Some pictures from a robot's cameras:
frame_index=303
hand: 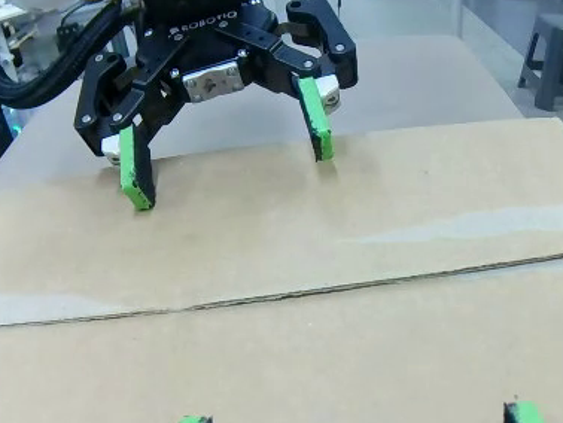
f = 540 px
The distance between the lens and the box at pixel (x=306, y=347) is 18.1 cm.
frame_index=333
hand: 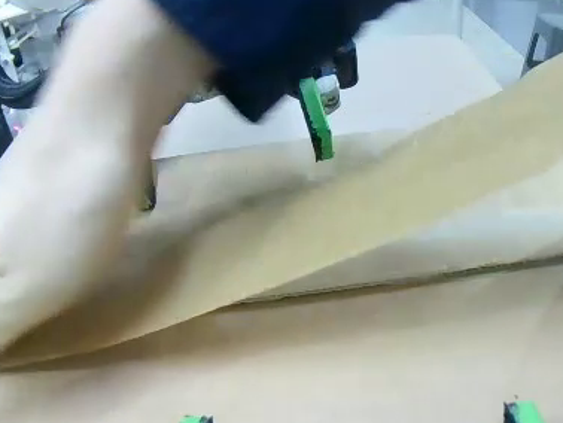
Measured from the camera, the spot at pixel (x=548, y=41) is 205.3 cm away.
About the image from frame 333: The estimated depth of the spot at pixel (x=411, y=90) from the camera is 57.6 cm.
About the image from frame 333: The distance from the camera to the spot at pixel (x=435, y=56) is 65.6 cm.
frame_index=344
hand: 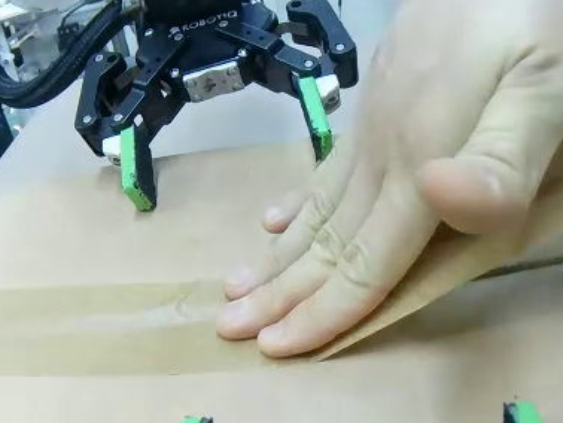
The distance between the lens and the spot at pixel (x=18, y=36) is 195.7 cm.
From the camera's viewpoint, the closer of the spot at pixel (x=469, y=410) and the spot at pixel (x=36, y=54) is the spot at pixel (x=469, y=410).
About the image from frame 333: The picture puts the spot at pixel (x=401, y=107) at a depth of 54.0 cm.
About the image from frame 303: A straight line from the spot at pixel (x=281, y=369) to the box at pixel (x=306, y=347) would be 1.2 cm long.
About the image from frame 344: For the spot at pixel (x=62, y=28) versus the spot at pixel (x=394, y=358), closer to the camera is the spot at pixel (x=394, y=358).
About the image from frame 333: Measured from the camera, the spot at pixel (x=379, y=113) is 53.3 cm away.
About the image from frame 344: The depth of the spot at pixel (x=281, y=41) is 28.5 cm.
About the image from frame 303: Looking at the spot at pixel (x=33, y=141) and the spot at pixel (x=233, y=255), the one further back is the spot at pixel (x=33, y=141).
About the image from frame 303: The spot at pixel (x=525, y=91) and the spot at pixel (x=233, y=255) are 246.2 cm apart.
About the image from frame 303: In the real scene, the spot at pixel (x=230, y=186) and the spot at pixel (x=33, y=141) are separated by 44.4 cm, point to point.
